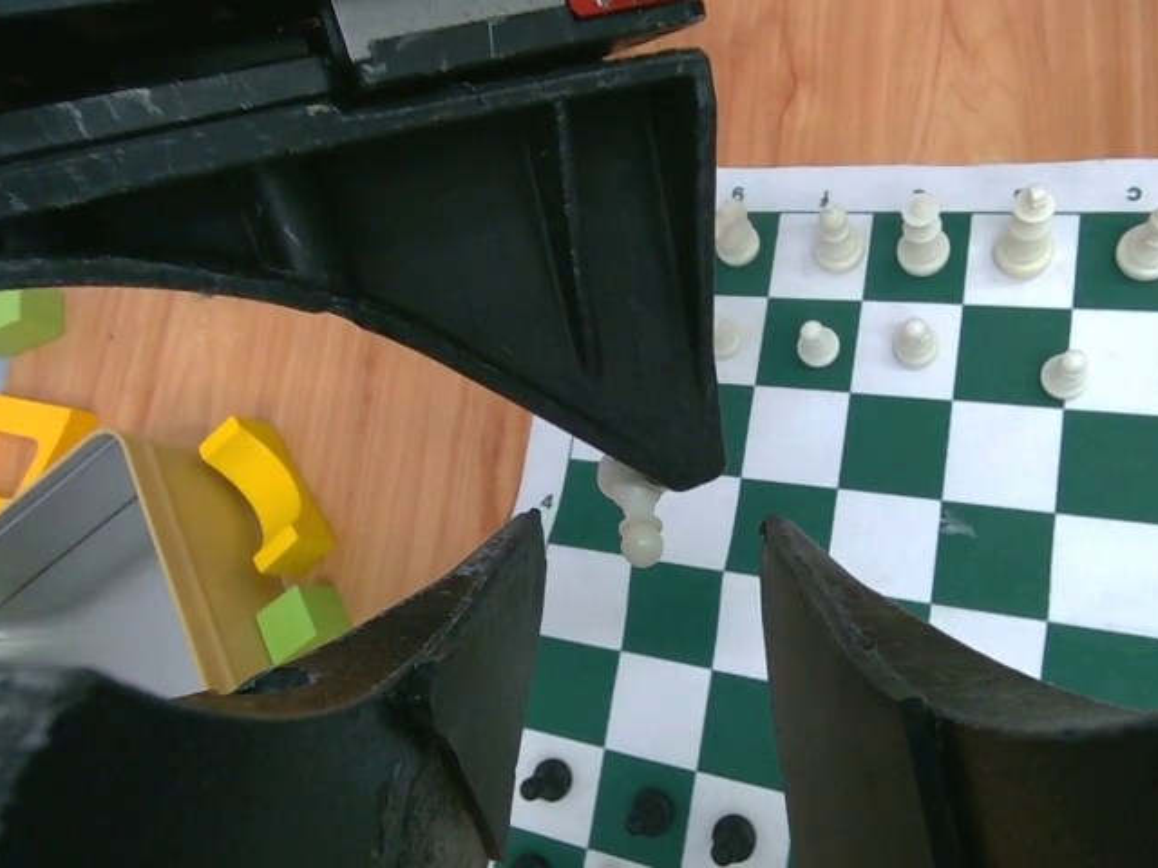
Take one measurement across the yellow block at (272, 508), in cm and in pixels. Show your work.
Physical size ≈ 8.1 cm
Edges: (228, 419), (305, 573)
Size in the image = √((305 - 228)² + (573 - 419)²) = 172 px
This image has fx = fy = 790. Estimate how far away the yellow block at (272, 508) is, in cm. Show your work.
Distance from the camera = focal length × physical size / size in the image = 790 × 8.1 / 172 = 37.2 cm
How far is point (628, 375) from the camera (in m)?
0.141
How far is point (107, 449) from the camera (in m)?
0.356
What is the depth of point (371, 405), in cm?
37.0
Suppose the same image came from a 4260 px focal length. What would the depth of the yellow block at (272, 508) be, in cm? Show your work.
Distance from the camera = focal length × physical size / size in the image = 4260 × 8.1 / 172 = 200.6 cm
